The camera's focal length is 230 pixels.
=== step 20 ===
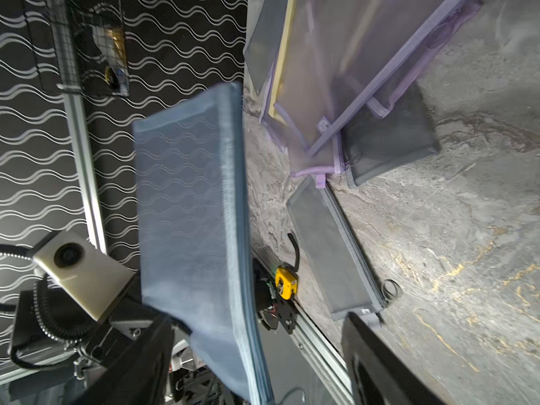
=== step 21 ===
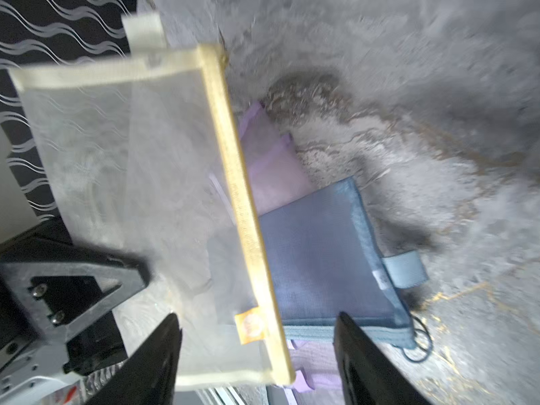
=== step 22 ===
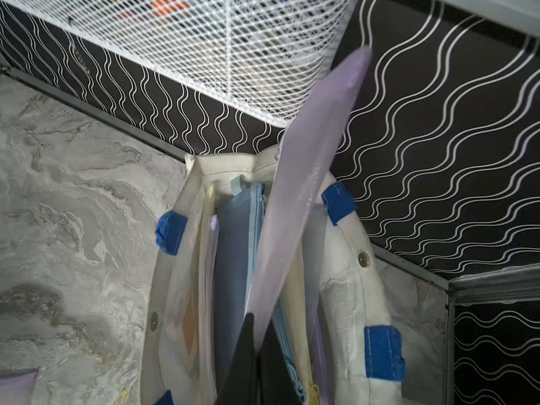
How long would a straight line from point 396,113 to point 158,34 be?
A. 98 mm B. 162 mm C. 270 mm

C

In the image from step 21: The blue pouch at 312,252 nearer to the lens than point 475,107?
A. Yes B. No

B

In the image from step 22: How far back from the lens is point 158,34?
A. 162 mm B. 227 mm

A

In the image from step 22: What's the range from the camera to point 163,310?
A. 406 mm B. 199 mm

B

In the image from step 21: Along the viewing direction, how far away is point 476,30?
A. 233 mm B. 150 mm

B

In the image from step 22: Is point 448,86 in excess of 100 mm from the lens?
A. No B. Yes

B

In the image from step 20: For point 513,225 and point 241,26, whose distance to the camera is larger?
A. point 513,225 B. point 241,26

B

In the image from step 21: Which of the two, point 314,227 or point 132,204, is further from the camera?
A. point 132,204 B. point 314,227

B

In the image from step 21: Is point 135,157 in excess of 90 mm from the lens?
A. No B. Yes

B

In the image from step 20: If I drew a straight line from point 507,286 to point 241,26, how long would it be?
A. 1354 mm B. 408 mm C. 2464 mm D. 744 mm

D

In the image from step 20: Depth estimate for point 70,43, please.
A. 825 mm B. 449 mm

B

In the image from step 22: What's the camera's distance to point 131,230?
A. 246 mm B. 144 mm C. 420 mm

C

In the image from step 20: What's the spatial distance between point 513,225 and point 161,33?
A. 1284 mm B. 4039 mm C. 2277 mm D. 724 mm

D

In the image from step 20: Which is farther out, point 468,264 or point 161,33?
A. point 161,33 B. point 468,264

A

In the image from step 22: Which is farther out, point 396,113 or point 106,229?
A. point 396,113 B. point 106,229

B

